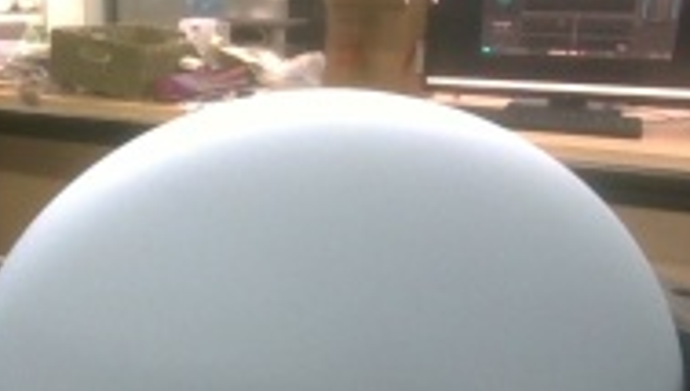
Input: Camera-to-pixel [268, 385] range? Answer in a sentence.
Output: From where the picture was taken, pixel [268, 385] is about 6.9 cm away.
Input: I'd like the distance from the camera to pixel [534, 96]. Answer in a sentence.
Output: Pixel [534, 96] sits 174.3 cm from the camera.
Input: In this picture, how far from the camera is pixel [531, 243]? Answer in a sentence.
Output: Measured from the camera, pixel [531, 243] is 7.7 cm away.
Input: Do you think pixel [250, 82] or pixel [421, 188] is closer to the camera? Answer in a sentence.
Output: In the comparison between pixel [250, 82] and pixel [421, 188], the closer to the camera is pixel [421, 188].
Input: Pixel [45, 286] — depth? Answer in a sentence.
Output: Pixel [45, 286] appears at a camera distance of 7.1 cm.
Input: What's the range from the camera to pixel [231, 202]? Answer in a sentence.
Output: Relative to the camera, pixel [231, 202] sits at a depth of 7.2 cm.
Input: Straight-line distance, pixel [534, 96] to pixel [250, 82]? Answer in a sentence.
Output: The segment joining pixel [534, 96] and pixel [250, 82] has a length of 59.3 cm.
